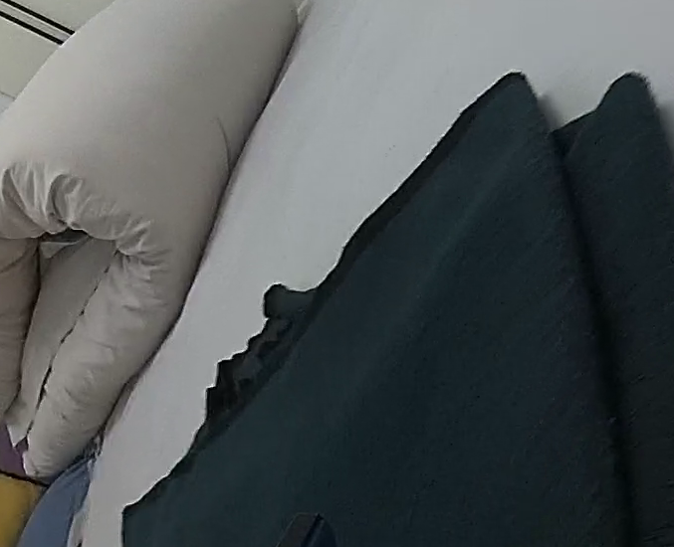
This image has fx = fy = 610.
(1) Where along the depth axis is pixel <127, 19>, counting from the camera? Answer in a sentence.
Solution: Looking through the camera, pixel <127, 19> is about 77.5 cm away.
(2) Is pixel <114, 47> less than 180 cm from the camera? Write 1 for yes and 0 for no.
Solution: 1
(3) Tell me the distance from the viewpoint to pixel <243, 129>. Answer in a sentence.
Solution: The camera sees pixel <243, 129> at a depth of 82.1 cm.
(4) I'd like to know which is nearer the camera: pixel <627, 31> or pixel <598, 341>. Answer in a sentence.
Solution: Between pixel <627, 31> and pixel <598, 341>, the one that comes first in depth is pixel <598, 341>.
(5) Report the depth value at pixel <587, 403>. Answer in a sentence.
Solution: From the lens, pixel <587, 403> is about 11.9 cm away.
(6) How far from pixel <127, 19> is pixel <114, 47>? Answer in a sentence.
Solution: Measured in 3D, the distance from pixel <114, 47> to pixel <127, 19> is 7.5 cm.
